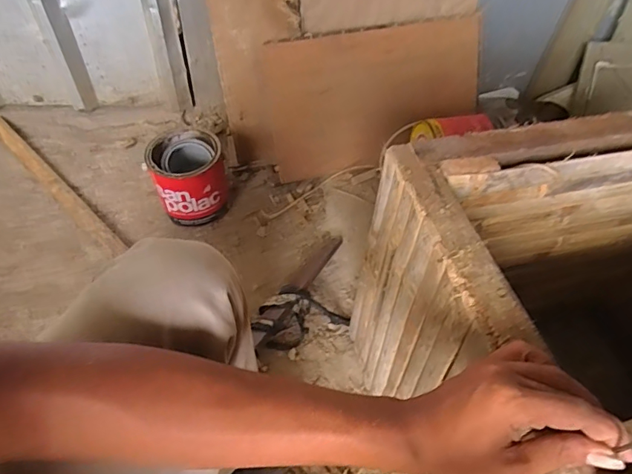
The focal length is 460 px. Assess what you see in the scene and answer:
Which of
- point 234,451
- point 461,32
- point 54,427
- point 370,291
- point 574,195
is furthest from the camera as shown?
point 461,32

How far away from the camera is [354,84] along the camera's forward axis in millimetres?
993

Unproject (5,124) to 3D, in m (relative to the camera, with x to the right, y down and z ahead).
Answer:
(-0.809, -0.294, 1.177)

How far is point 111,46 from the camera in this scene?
1109 mm

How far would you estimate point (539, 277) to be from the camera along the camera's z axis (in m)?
0.699

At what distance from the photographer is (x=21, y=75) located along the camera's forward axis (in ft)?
3.788

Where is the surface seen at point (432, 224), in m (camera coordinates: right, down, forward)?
(0.110, -0.012, 0.439)

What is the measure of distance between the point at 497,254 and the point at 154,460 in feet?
1.620

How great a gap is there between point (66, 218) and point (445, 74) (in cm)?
87.8

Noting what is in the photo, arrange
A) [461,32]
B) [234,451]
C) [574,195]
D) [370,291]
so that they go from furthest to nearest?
1. [461,32]
2. [370,291]
3. [574,195]
4. [234,451]

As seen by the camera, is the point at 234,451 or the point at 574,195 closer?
the point at 234,451

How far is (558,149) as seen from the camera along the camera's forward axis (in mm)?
519

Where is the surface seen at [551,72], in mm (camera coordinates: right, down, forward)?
(570, -399, 1133)

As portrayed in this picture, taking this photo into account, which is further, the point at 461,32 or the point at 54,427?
the point at 461,32

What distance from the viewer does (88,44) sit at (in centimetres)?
110.9

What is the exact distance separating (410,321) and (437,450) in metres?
0.228

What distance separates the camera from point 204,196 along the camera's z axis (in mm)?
939

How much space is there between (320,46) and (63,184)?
0.656m

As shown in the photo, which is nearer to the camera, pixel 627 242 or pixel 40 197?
pixel 627 242

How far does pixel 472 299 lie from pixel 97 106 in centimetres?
115.6

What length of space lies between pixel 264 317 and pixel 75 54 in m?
0.823

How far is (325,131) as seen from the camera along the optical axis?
1051 millimetres

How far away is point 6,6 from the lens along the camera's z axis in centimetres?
104.4
